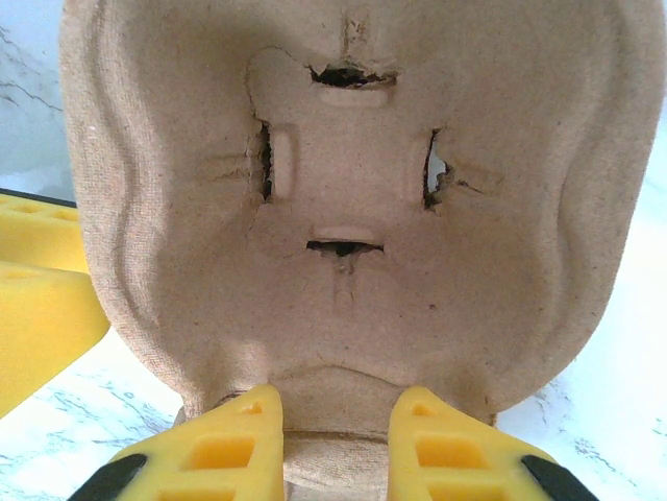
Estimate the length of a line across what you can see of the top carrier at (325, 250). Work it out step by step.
Physical span: about 10.2 cm
Edge pixels: (88, 250), (622, 250)
Span in pixels = 622 - 88 = 534 px
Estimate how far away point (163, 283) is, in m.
0.09
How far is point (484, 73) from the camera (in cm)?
9.3
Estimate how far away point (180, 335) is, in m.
0.09
